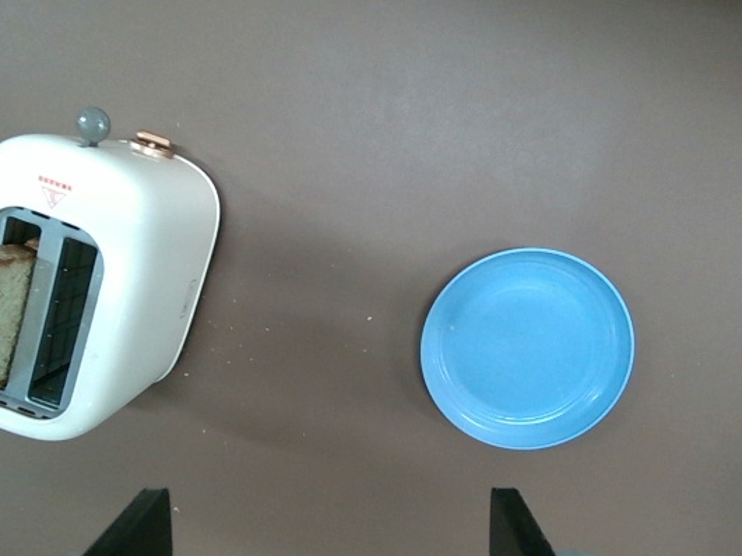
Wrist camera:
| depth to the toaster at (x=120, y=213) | 37 cm |
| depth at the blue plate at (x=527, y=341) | 53 cm |
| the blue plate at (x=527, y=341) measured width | 20 cm |
